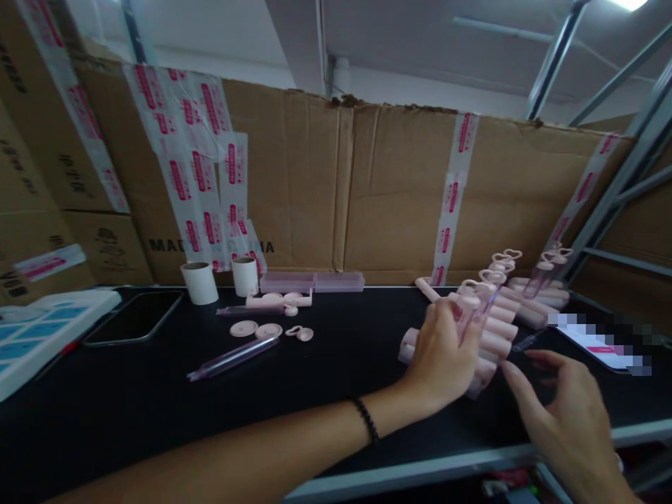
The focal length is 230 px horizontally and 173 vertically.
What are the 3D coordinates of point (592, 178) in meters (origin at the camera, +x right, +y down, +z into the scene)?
(0.609, -0.234, 0.465)

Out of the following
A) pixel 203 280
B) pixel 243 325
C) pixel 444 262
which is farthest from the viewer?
pixel 444 262

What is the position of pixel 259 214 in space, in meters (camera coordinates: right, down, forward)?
(-0.148, -0.100, 0.485)

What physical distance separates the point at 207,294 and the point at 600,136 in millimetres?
913

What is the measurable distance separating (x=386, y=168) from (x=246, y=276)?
1.337 feet

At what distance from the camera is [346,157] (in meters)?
0.437

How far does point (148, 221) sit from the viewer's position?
493 millimetres

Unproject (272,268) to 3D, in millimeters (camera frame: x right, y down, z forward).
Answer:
(-143, 52, 555)

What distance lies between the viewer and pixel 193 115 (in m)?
0.401

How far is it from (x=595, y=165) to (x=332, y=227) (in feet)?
2.083

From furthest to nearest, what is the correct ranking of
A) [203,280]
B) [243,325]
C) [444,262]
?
[444,262] → [203,280] → [243,325]

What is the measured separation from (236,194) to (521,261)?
73.2 centimetres

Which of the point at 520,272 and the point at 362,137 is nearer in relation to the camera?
the point at 362,137

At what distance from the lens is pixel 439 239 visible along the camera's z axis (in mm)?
529

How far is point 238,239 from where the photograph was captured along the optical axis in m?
0.511

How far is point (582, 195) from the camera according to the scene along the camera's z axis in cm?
48.7

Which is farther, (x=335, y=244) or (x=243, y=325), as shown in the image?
(x=335, y=244)

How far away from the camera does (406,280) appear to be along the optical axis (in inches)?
22.88

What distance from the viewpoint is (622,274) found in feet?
1.597

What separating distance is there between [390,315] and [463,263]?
269 mm

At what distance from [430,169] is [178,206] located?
0.498 m

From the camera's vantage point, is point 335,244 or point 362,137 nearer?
point 362,137

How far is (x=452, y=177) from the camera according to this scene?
461 millimetres
